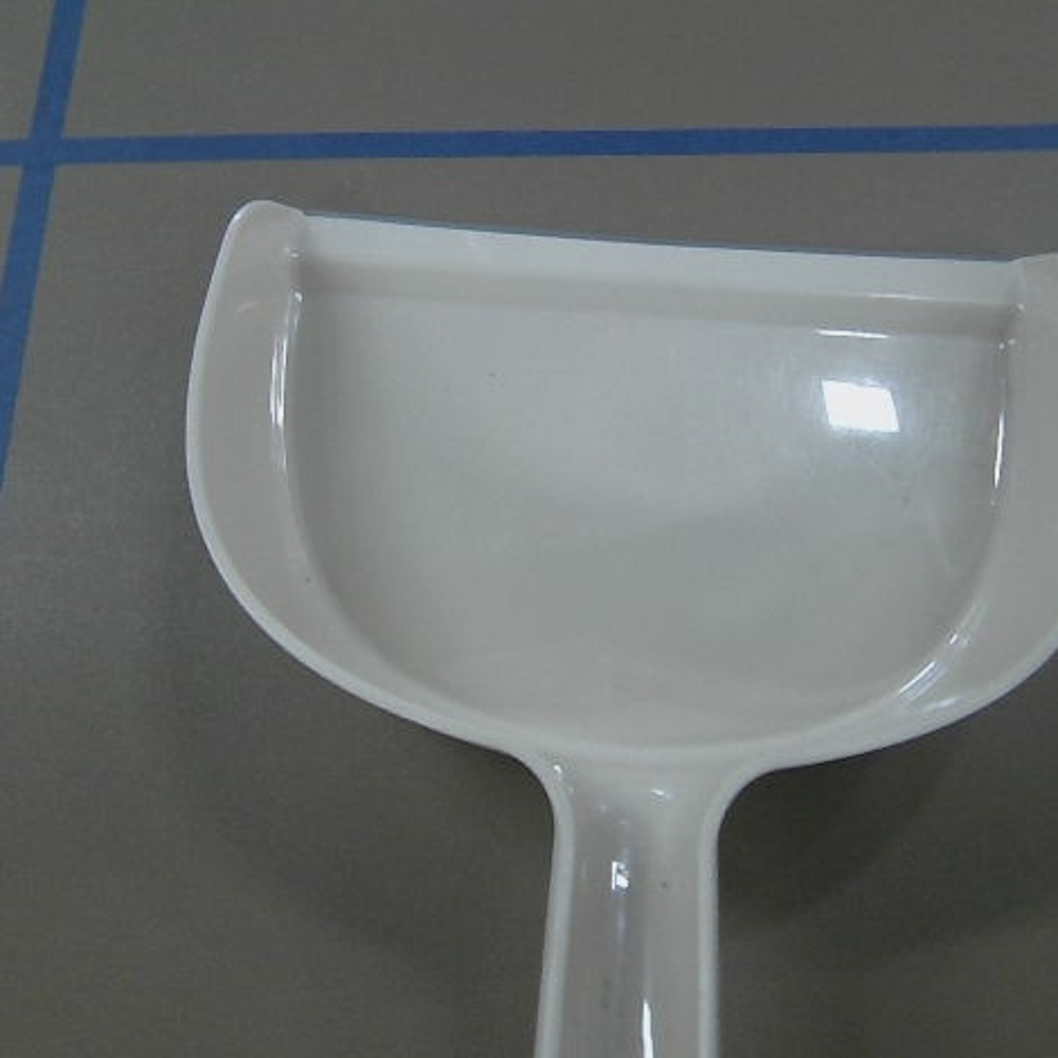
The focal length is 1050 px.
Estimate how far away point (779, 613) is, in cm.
26.3
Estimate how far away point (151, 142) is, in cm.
32.4
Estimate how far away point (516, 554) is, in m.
0.267
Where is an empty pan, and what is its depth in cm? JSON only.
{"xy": [658, 518], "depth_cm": 27.0}
